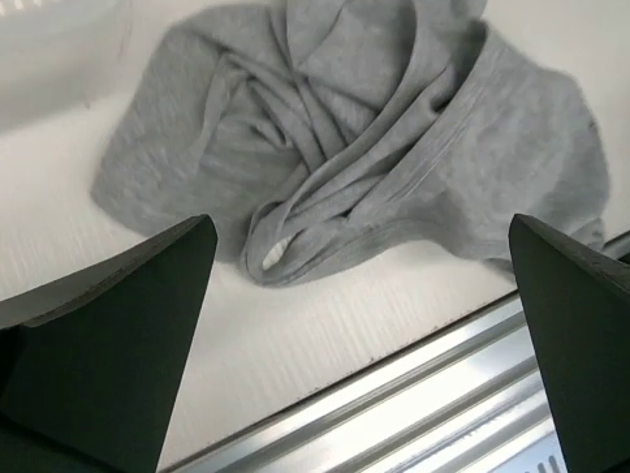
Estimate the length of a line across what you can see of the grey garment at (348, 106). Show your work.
Real size ≈ 27.9 cm
Endpoints: (119, 128), (575, 85)
Apparent size = √((575 − 119)² + (128 − 85)²) = 458 px
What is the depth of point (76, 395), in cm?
8.1
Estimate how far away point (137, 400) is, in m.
0.10
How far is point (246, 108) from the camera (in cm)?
30.0
